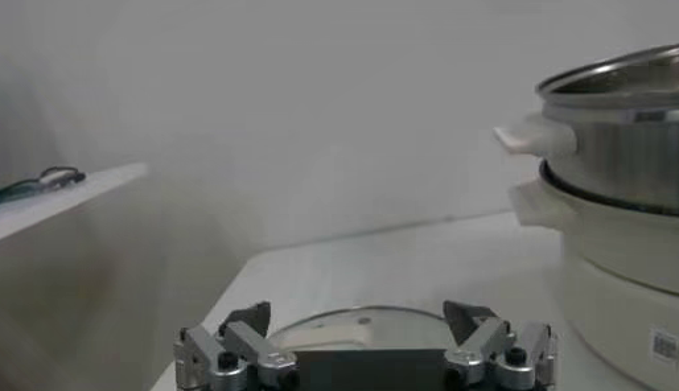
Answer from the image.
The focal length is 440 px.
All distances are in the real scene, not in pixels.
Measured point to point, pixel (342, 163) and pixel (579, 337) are 43.1cm apart.
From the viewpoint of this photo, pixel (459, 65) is 64.7cm away.
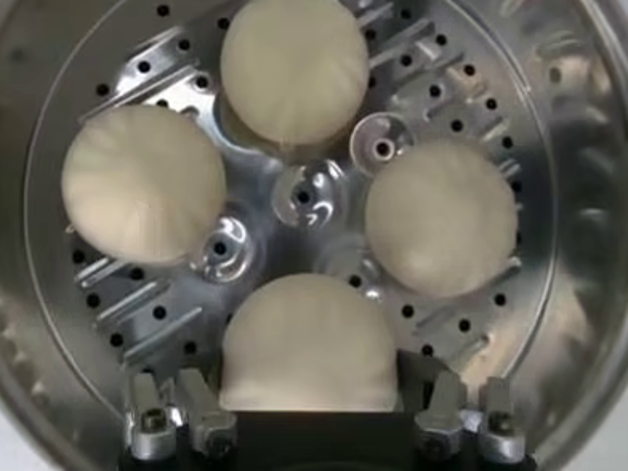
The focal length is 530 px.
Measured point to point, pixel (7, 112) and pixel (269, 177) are 12.7cm apart.
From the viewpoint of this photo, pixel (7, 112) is 22.7cm away.
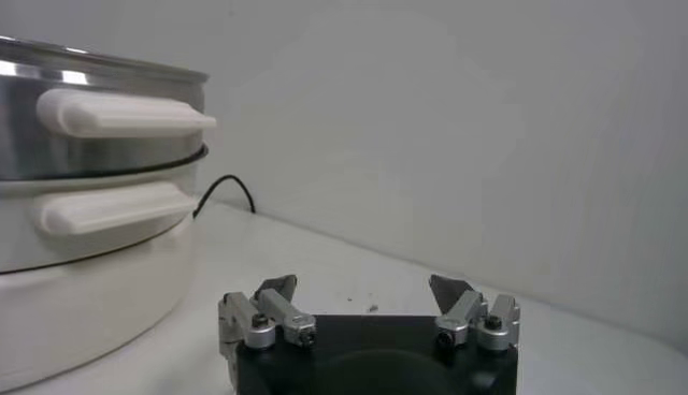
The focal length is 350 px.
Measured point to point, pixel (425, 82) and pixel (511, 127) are 12.5cm apart.
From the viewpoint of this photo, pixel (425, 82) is 46.8cm away.
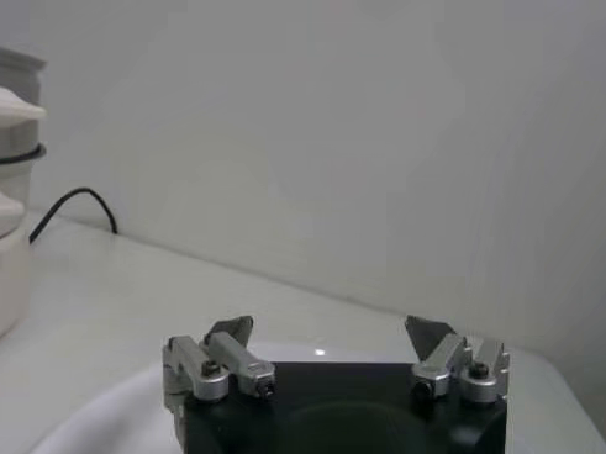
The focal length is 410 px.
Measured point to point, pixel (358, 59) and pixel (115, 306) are 38.3cm apart.
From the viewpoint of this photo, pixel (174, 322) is 40.9cm away.
